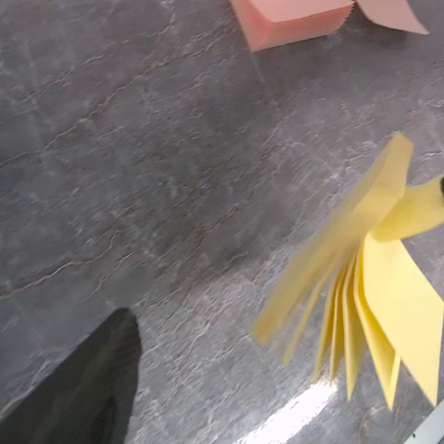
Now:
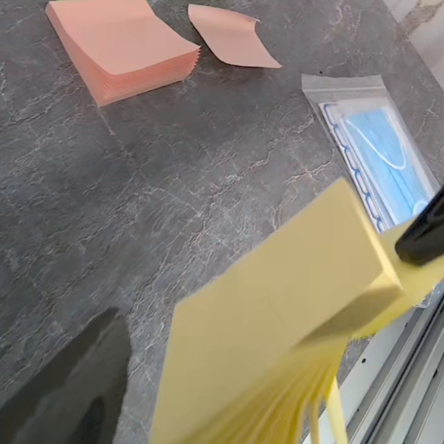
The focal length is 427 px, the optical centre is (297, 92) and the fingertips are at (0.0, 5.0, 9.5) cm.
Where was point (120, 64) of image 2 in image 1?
[275, 10]
